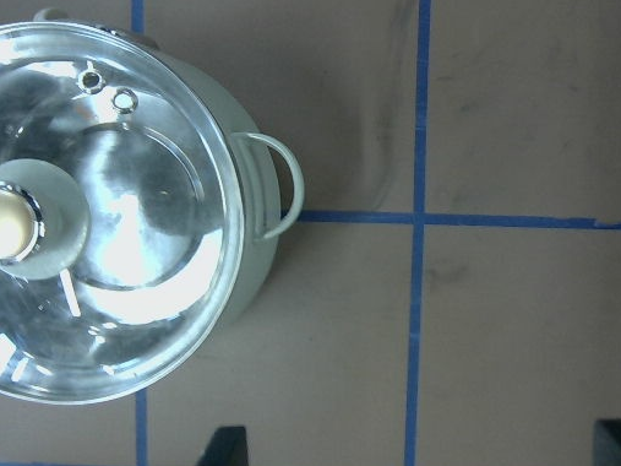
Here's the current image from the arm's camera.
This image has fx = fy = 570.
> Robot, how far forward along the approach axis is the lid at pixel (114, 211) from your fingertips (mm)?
Something like 263 mm.
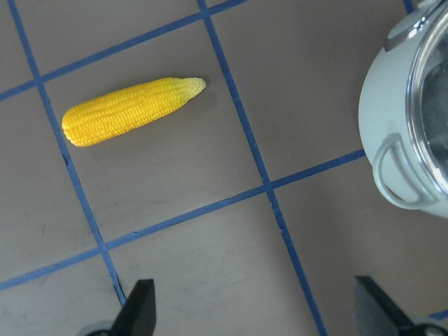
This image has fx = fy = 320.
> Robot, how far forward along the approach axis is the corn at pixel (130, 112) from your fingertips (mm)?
Something like 238 mm.
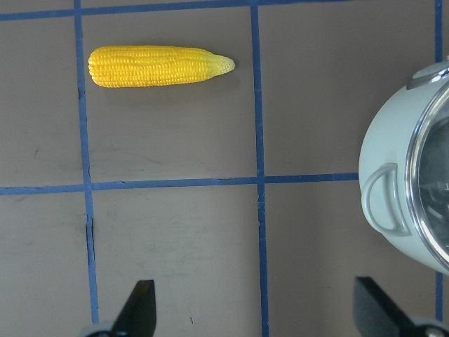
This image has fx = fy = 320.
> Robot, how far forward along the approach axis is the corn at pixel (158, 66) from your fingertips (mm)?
Something like 255 mm.
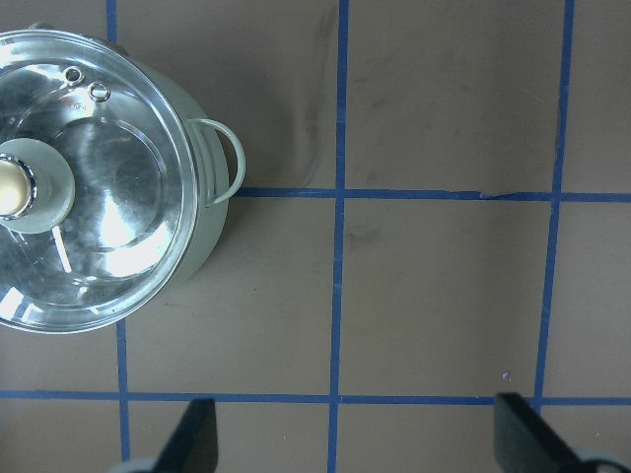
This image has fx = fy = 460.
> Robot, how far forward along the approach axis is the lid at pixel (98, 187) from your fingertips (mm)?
Something like 271 mm.
